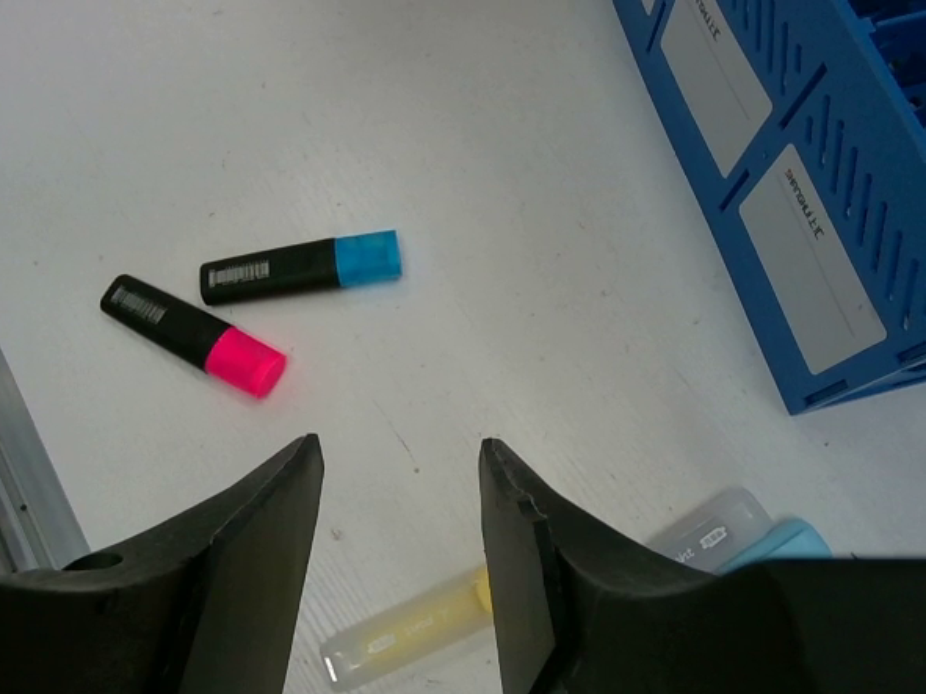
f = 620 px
### How far forward of the tool tip is the blue-capped highlighter seen at (359,259), along the tool axis? Reply in plain English.
Something like 6.5 inches.

### Is the yellow marker seen at (453,610) right of the gripper or left of it? Reply in plain English.
The answer is right.

### Sighting down the gripper, is the blue-capped highlighter seen at (359,259) within 2 inches of that line? Return a boolean.
False

### What's the distance from the claw tips to the pink-capped marker seen at (190,332)? Reply in plain English.
About 7.7 inches from the pink-capped marker seen at (190,332).

### For this image, determine the depth of the blue file rack seen at (792,101). Reply in plain English.
Around 9.3 inches.

